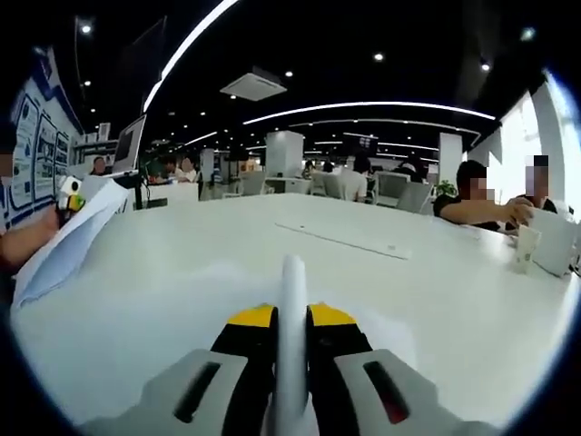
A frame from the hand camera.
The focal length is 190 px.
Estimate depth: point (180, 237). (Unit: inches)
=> It's roughly 12.7 in from the lens.
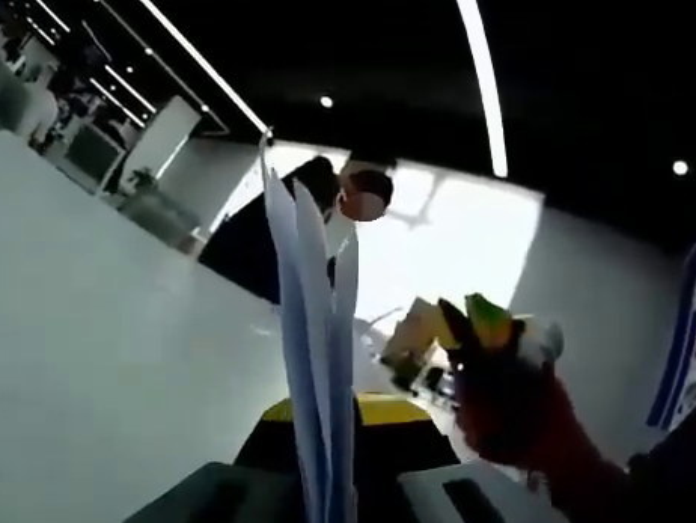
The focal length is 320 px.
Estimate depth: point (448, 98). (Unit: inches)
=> It's roughly 104.7 in from the lens.
